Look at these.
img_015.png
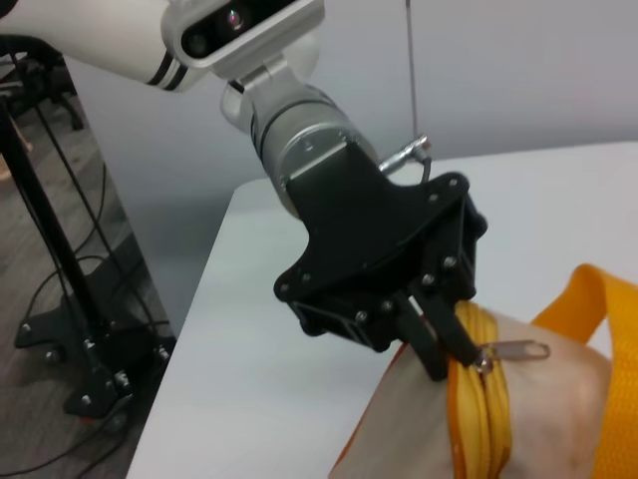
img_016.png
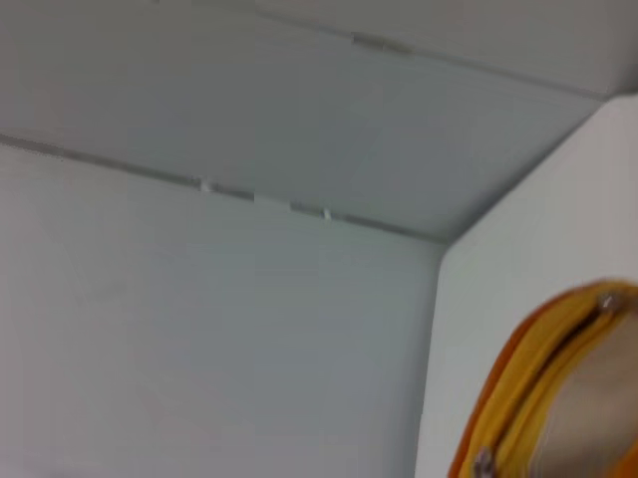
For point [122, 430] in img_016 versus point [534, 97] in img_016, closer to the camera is point [534, 97] in img_016.
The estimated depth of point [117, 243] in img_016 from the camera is 0.80 m.
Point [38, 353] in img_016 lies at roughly 0.75 m from the camera.
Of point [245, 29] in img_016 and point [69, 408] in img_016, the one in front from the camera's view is point [245, 29] in img_016.
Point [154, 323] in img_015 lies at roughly 1.53 m from the camera.
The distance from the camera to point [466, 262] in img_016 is 0.73 m.
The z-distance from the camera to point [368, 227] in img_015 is 0.26 m.
